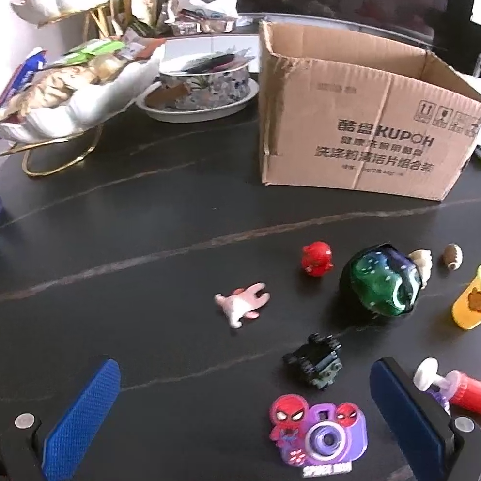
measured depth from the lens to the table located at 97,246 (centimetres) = 27
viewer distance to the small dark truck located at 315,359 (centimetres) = 18
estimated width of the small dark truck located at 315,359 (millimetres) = 34
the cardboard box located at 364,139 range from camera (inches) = 10
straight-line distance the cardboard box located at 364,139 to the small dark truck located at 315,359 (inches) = 8
